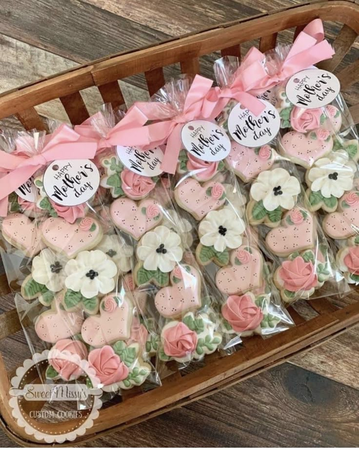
> Distance of the pink satin ribbon located at [293, 60] from the lens? Round it.
0.60 metres.
> What's the depth of the heart-shaped cookie located at [71, 235] in this frame? Round it.
0.58 metres.
> What depth does the camera see the decorated sugar cookie located at [189, 338] at? Round it.
0.57 metres.
> Need depth of the pink ribbon bow located at [175, 120] from the camera. Round it.
0.59 metres.
